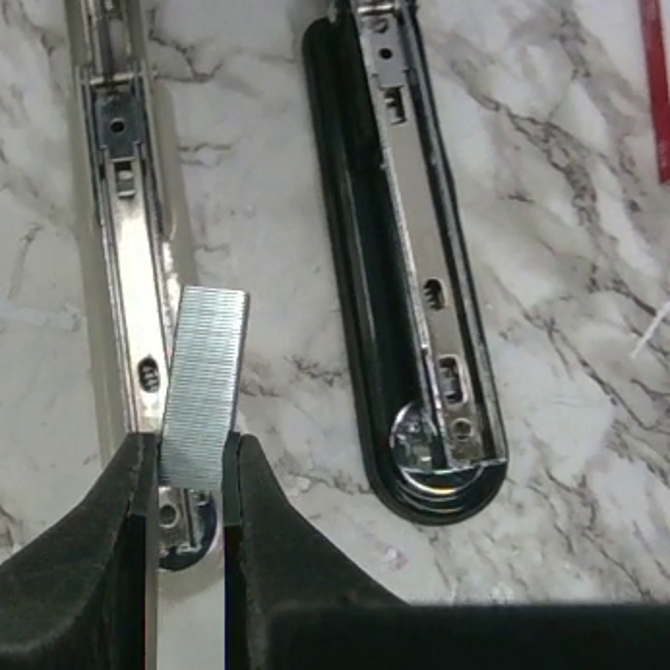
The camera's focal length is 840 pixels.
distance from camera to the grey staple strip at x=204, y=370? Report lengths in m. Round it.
0.15m
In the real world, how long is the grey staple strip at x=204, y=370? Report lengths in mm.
35mm
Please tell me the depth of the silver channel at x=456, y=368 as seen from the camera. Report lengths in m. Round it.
0.23m
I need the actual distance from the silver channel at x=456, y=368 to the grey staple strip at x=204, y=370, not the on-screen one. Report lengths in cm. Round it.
10cm
